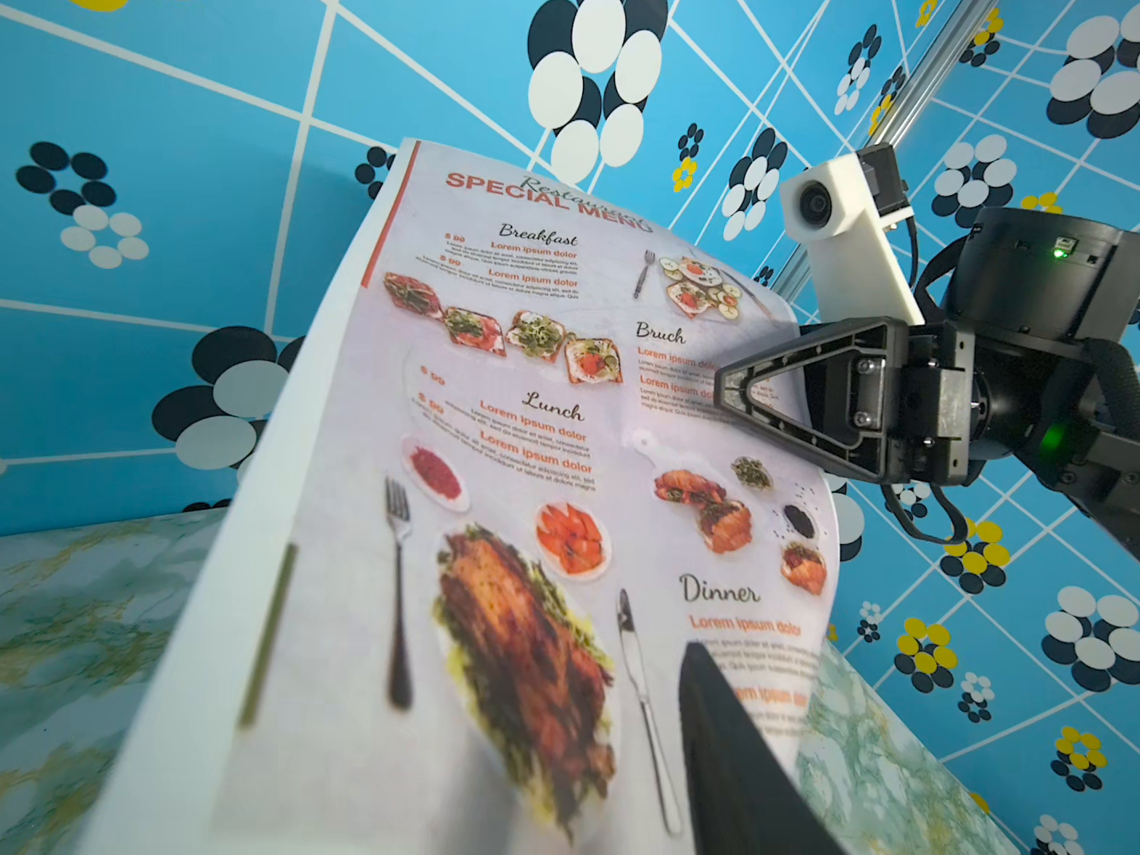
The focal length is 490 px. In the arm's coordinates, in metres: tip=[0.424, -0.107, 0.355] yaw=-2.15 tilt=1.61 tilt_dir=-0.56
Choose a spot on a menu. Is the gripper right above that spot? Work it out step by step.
Menu: at (544, 523)
Spot straight below the gripper: (528, 744)
Gap right in the image ≈ -0.003 m
Gap up in the image ≈ 0.058 m
Image right, in the arm's axes = (cos(yaw), sin(yaw)) = (cos(-2.15), sin(-2.15)) = (-0.547, -0.837)
Image up, in the arm's axes = (-sin(yaw), cos(yaw)) = (0.837, -0.547)
Move = gap right × image right + gap up × image up = -0.003 × (-0.547, -0.837) + 0.058 × (0.837, -0.547) = (0.050, -0.029) m
Goal = tip + move = (0.424, -0.107) + (0.050, -0.029) = (0.474, -0.136) m
Length of the move = √(0.050² + (-0.029)²) = 0.058 m
Lined up (within 0.02 m)? 0.058 ≥ 0.02, so no
